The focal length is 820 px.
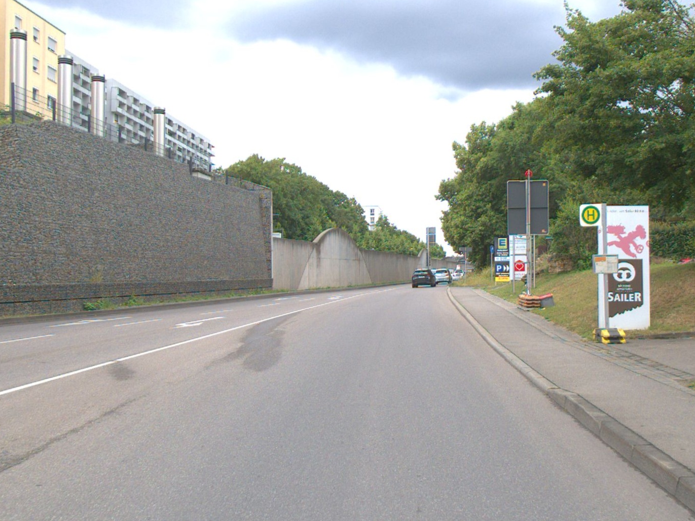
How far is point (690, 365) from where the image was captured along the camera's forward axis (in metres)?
10.8

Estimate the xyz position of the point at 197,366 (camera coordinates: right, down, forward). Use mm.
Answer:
(-2261, 1532, 12413)

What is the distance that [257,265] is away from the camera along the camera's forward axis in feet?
157

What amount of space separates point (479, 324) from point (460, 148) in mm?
53694

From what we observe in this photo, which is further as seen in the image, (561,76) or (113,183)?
(113,183)

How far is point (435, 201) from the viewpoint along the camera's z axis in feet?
238

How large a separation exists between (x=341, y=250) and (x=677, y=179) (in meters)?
50.5

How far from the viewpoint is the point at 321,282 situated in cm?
6113

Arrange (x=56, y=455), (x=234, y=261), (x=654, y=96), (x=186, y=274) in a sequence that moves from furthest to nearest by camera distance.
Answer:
1. (x=234, y=261)
2. (x=186, y=274)
3. (x=654, y=96)
4. (x=56, y=455)

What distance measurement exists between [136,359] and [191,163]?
99.2 feet

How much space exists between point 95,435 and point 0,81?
7072 cm

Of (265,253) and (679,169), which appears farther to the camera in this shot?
(265,253)

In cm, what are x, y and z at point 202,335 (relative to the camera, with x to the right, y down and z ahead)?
(-325, 160, 1832)

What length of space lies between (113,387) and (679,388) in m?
6.70

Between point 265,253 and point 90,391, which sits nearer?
point 90,391

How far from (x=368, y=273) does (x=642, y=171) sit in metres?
61.4

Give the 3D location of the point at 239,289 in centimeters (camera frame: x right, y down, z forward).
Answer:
(-573, 144, 4358)

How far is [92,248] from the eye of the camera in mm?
29656

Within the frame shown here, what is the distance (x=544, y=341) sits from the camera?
50.4 ft

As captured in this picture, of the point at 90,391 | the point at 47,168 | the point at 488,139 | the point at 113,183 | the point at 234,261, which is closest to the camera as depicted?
the point at 90,391

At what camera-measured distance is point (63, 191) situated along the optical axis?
92.8 feet

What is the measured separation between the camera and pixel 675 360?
38.5 feet

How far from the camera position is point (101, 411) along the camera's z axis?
847cm
